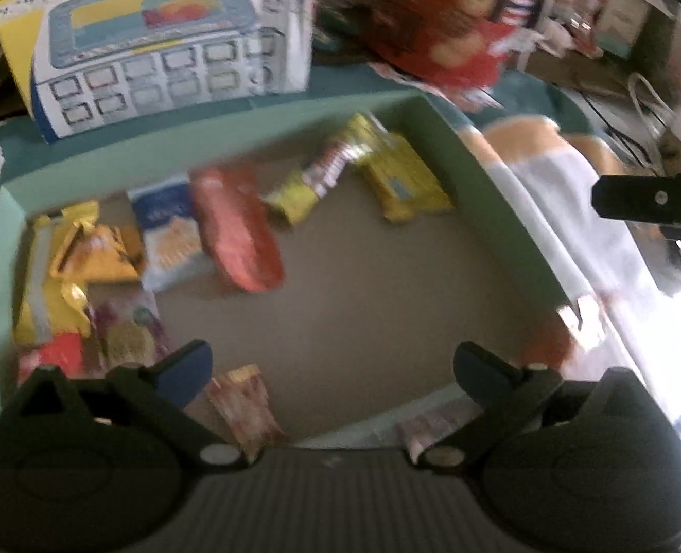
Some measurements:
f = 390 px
### What's the depth of the red packet at pixel (239, 230) in this frame? Measure in centimetres.
26.5 centimeters.

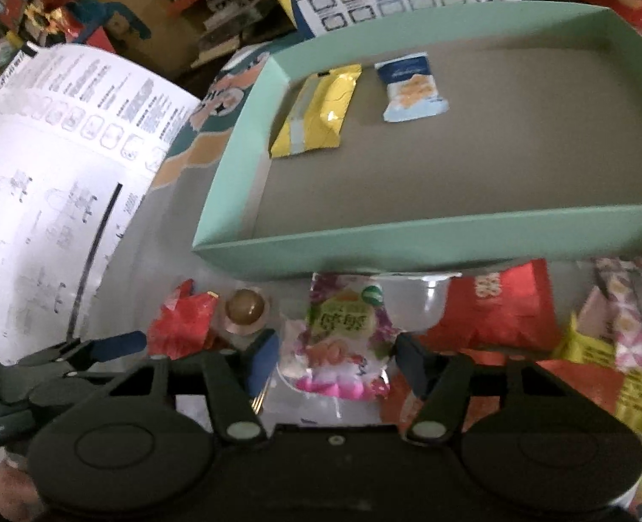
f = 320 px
### What's the depth of the green box at pixel (428, 245) in this frame? Measure in centimetres.
15.2 centimeters.

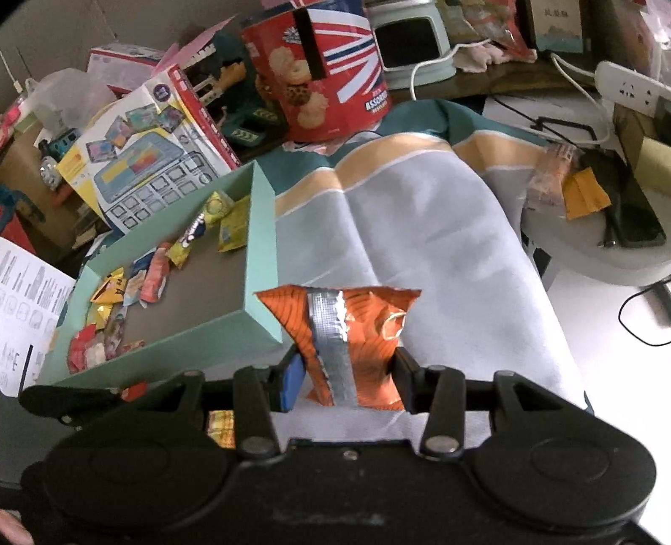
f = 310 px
### What's the depth of the red cookie tin at pixel (320, 79) in this frame? Measure in centimetres.
36.5 centimeters.

